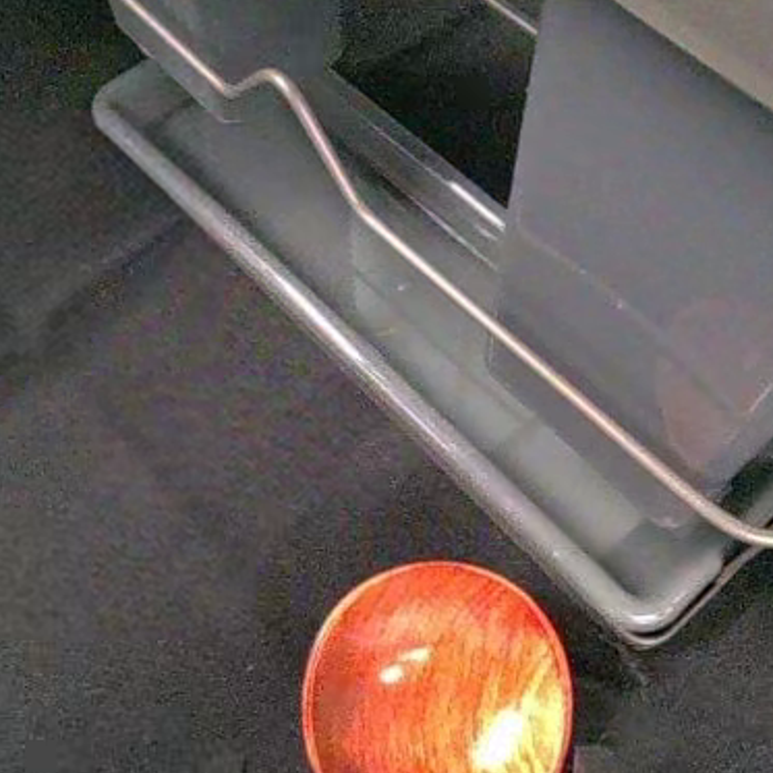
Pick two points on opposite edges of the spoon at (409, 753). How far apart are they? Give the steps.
Physical span ≈ 5.7 cm
Endpoints: (307, 753), (564, 753)
Span in pixels = 564 − 307 = 257 px
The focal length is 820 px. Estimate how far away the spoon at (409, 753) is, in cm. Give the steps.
Depth = focal length × physical span ÷ span in pixels = 820 × 5.7 ÷ 257 = 18.2 cm
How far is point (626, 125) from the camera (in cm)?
11.0
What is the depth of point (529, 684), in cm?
18.4
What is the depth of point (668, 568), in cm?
19.5
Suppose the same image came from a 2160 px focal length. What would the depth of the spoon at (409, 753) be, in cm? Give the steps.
Depth = focal length × physical span ÷ span in pixels = 2160 × 5.7 ÷ 257 = 47.9 cm
